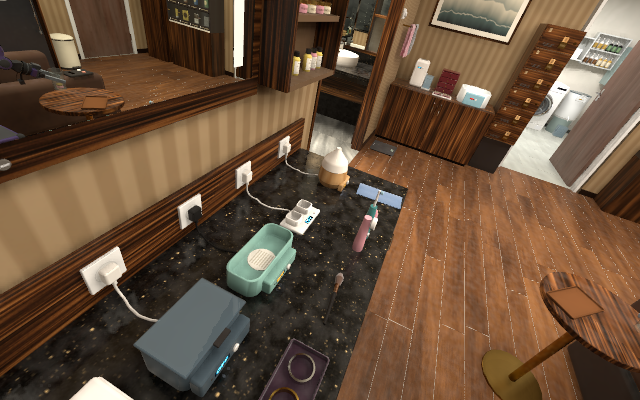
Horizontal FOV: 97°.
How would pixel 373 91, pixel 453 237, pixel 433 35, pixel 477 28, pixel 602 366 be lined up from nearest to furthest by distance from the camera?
pixel 602 366 → pixel 453 237 → pixel 373 91 → pixel 477 28 → pixel 433 35

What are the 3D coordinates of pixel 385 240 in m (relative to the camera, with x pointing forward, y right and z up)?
(1.038, 0.239, -0.148)

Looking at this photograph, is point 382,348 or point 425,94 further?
point 425,94

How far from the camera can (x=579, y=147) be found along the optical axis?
372.0 cm

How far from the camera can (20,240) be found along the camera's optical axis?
0.49 meters

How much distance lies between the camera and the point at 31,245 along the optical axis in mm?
513

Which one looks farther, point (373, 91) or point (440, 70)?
point (440, 70)

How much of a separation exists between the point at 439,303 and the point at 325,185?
117.9 centimetres

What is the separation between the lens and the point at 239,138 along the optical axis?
3.238 ft

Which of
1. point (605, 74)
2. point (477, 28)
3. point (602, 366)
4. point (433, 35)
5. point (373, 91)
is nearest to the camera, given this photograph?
point (602, 366)

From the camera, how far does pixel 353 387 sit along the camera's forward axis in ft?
4.36

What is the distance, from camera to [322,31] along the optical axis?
44.99 inches

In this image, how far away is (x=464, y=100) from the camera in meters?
3.18

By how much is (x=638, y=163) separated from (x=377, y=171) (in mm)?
2809

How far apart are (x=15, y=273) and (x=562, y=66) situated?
155.53 inches

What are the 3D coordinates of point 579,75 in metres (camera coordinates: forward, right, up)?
(5.394, 4.923, 2.362)

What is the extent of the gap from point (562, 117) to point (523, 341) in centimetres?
565.9

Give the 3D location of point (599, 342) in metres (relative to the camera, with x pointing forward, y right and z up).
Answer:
(1.019, 1.002, -0.511)

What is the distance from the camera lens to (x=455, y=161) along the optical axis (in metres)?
3.58

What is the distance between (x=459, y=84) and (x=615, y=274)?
96.63 inches

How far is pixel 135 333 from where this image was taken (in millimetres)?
635

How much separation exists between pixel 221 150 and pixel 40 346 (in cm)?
62.4

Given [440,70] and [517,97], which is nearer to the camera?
[517,97]
